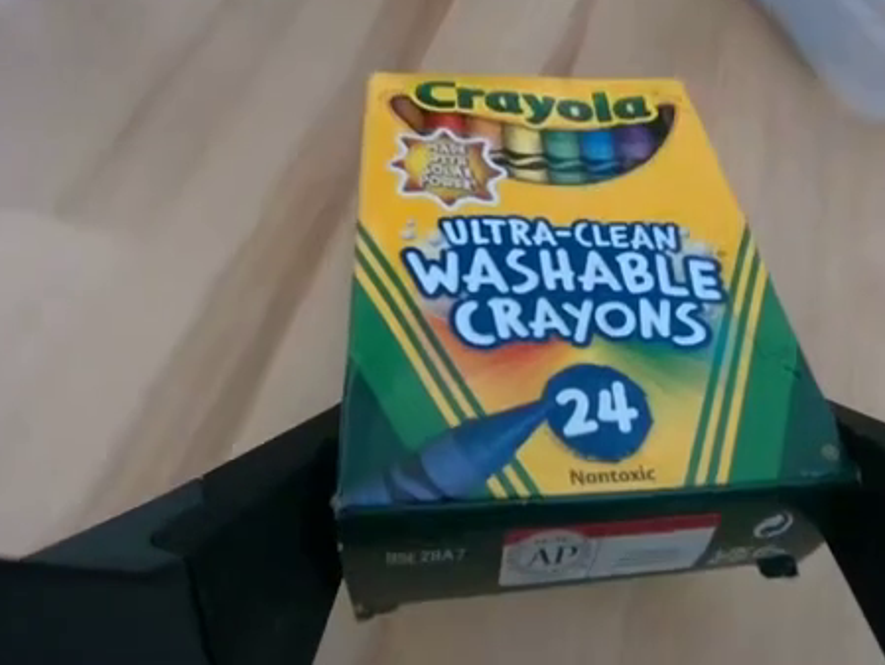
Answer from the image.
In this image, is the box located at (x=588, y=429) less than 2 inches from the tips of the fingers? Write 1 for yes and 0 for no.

1

